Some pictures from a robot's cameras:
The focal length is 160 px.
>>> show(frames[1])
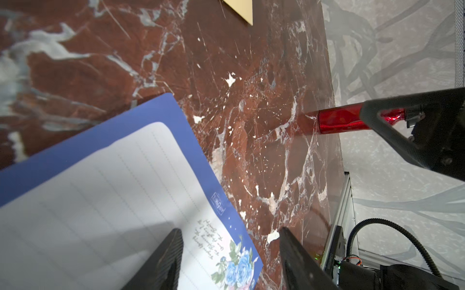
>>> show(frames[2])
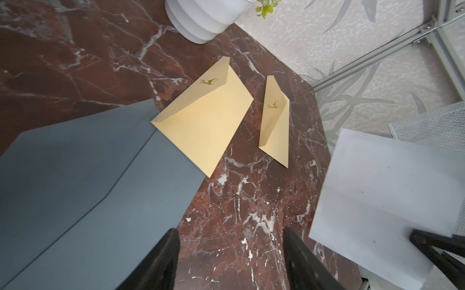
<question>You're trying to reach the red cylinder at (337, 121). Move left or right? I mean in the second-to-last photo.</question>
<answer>right</answer>
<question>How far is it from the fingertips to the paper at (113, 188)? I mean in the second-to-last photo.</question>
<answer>about 6.6 cm</answer>
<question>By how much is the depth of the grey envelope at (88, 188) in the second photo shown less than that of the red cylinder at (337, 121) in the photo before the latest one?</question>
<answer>15.0 cm</answer>
